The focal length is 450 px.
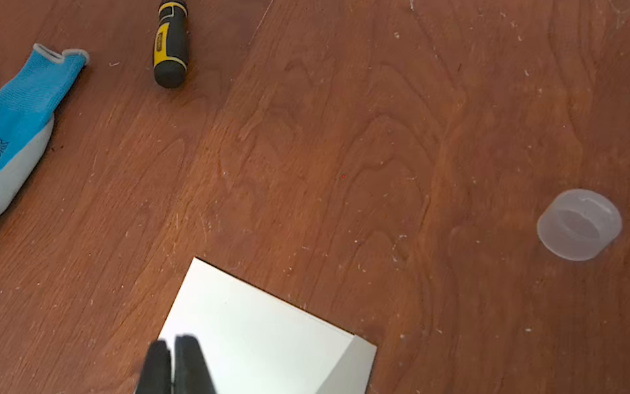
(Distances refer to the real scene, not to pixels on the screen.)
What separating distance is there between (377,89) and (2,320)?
300 mm

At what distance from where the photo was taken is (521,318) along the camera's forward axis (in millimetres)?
272

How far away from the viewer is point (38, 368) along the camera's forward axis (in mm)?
266

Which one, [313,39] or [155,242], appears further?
[313,39]

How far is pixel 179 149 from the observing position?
12.61 inches

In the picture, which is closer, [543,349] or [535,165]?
[543,349]

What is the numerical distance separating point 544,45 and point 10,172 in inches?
15.11

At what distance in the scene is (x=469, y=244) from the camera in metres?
0.287

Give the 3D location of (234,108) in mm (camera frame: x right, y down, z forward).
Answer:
(-60, -61, 331)

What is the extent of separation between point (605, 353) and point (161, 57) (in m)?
0.292

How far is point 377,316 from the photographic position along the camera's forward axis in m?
0.273

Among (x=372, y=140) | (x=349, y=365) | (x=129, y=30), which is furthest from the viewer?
(x=129, y=30)

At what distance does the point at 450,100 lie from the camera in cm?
32.2

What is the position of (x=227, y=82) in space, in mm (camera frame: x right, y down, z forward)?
(-67, -83, 341)

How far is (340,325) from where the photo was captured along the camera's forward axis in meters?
0.272

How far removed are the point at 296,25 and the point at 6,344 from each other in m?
0.306

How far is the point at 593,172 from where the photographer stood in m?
0.300

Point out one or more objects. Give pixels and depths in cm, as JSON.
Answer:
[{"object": "cap", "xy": [579, 222], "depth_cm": 27.1}]
